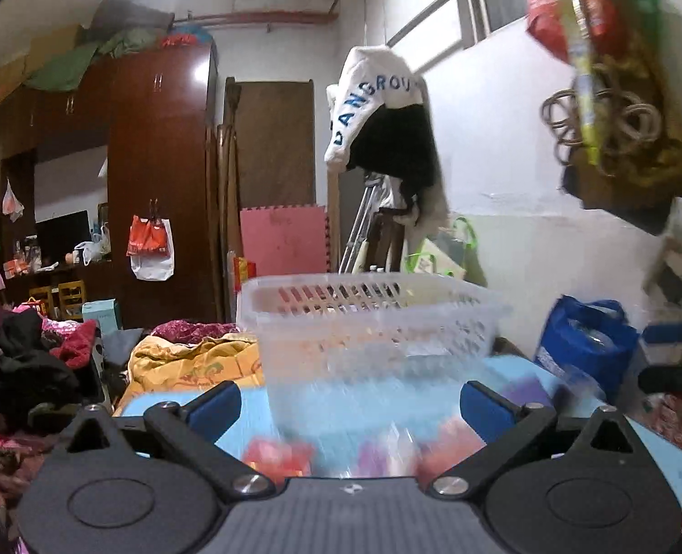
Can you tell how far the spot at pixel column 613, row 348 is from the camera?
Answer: It's 0.519 meters away.
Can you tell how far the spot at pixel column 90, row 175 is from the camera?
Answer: It's 2.209 meters away.
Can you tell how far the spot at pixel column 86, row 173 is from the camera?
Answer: It's 2.193 meters away.
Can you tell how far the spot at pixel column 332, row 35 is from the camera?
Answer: It's 2.612 meters away.
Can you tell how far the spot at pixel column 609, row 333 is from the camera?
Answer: It's 0.604 meters away.
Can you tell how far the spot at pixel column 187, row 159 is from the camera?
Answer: It's 2.068 meters away.
